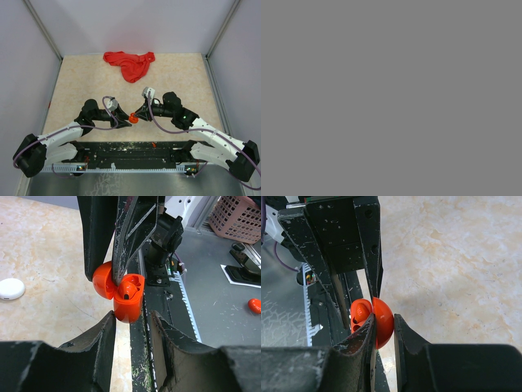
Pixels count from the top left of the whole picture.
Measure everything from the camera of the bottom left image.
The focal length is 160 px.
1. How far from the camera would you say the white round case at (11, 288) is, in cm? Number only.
31.4
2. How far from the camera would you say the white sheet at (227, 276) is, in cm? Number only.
55.5
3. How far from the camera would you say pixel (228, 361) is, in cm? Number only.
3.3
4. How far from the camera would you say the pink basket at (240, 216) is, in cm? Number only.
64.9
